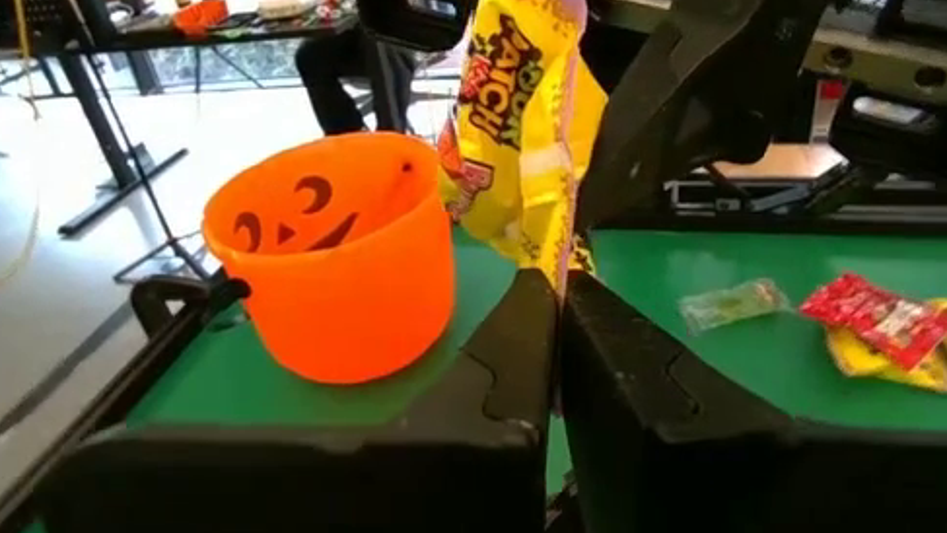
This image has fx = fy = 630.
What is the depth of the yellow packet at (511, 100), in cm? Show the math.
Physical span ~ 2.6 cm
Edge pixels: (458, 96), (601, 109)
Span in the image = sqrt((601 - 458)**2 + (109 - 96)**2) = 144 px
Depth = focal length * physical span / span in the image = 630 * 2.6 / 144 = 11.4 cm
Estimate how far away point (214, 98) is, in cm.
356.6
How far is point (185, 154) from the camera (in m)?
2.98
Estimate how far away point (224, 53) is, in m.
3.51
